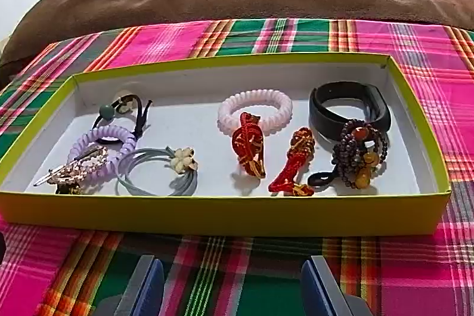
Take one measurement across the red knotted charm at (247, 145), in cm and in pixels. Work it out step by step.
Actual size ≈ 3.9 cm
Edge pixels: (246, 112), (249, 174)
Size in the image = sqrt((249 - 246)^2 + (174 - 112)^2) = 62 px
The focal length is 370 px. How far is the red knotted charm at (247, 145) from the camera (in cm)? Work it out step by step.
Distance from the camera = focal length * actual size / size in the image = 370 * 3.9 / 62 = 23.3 cm
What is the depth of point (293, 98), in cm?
28.0
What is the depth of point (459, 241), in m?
0.170
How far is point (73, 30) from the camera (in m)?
0.754
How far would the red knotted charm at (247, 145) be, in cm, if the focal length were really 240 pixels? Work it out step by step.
Distance from the camera = focal length * actual size / size in the image = 240 * 3.9 / 62 = 15.1 cm
